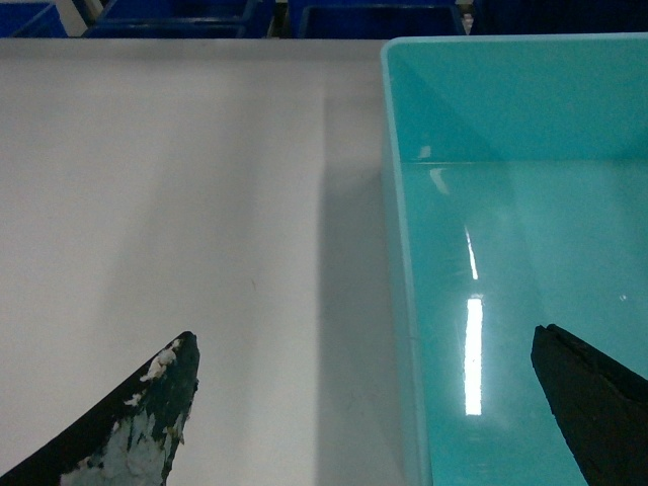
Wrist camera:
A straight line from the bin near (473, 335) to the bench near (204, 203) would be 0.209m long.
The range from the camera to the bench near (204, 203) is 0.302m.
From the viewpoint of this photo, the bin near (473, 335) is 0.247m away.
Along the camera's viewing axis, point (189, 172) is 0.317m out.
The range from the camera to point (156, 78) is 0.374m.
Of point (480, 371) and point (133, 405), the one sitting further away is point (480, 371).
